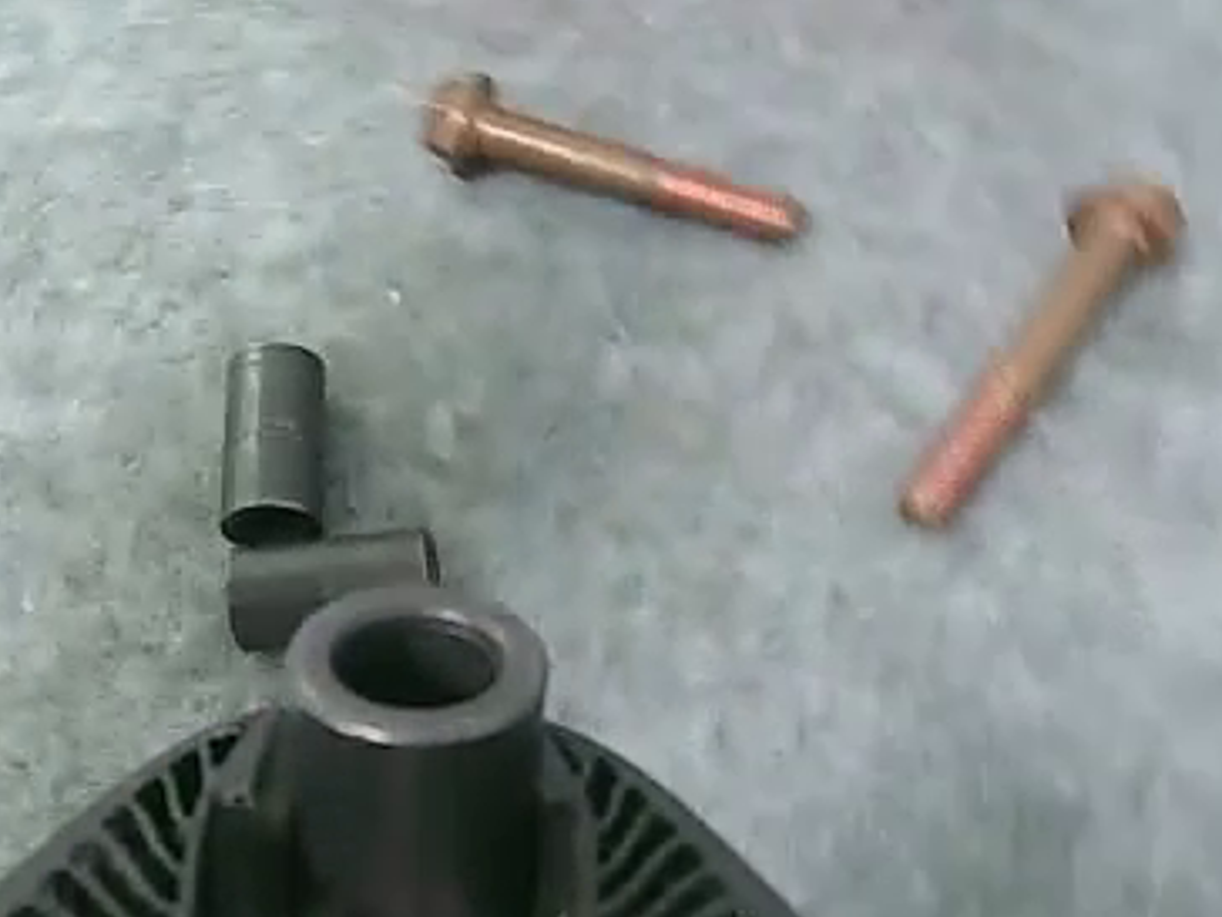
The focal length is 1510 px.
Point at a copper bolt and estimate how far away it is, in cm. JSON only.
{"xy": [1122, 223], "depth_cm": 26.8}
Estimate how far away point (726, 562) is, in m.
0.261
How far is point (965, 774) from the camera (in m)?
0.240
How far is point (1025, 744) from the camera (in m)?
0.241
